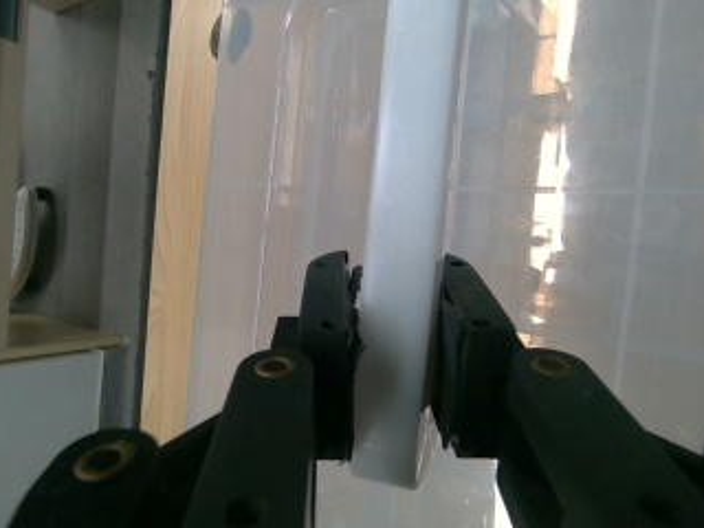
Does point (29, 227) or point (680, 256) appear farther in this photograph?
point (29, 227)

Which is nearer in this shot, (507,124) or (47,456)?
(507,124)

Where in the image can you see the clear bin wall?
[643,221]

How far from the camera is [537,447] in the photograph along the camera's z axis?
0.209ft

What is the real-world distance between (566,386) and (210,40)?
1.480 feet

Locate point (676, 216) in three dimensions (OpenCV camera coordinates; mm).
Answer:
(165, -24, 246)

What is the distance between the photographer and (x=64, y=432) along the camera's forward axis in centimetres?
130.2

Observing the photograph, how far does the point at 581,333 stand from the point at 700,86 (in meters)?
0.137

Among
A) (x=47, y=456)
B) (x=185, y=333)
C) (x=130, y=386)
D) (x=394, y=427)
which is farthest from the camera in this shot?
(x=130, y=386)

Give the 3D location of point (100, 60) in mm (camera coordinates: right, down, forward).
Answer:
(-833, -672, 1538)

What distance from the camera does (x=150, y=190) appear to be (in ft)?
4.549

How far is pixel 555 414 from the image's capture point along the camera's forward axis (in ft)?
0.214

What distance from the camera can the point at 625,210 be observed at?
257mm

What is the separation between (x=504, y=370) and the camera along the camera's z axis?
0.271 ft

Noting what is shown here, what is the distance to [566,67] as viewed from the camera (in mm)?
270

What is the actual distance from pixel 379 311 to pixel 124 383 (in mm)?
1546

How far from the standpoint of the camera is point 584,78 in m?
0.266

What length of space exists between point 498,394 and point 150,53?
1600 mm
